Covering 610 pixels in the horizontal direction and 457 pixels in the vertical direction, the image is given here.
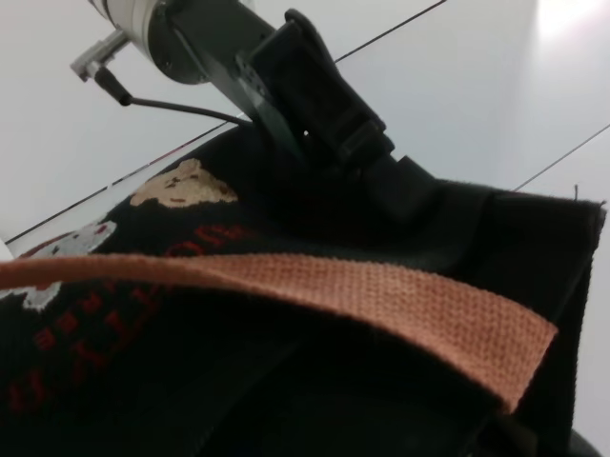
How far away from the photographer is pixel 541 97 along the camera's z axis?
615 millimetres

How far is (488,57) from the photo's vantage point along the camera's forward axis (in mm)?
641

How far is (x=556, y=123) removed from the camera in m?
0.598

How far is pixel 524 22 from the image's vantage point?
655 millimetres

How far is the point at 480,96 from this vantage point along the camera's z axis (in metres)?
0.623

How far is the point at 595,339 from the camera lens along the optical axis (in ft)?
1.593

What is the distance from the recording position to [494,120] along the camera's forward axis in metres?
0.608

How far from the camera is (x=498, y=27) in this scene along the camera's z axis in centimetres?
65.4

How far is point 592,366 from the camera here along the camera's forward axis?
0.478 meters
